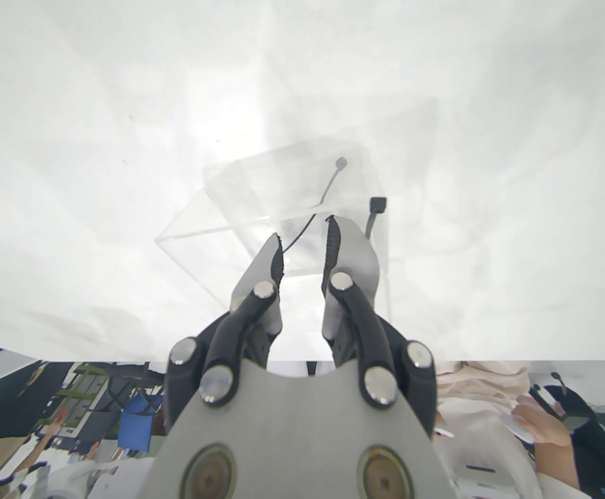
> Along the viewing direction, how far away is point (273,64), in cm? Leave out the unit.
7.8
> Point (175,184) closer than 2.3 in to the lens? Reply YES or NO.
NO
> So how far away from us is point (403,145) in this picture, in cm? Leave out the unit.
9.5
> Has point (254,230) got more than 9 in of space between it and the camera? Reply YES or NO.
NO
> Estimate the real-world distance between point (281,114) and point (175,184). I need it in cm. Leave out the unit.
7.1
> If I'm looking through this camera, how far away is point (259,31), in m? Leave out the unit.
0.072
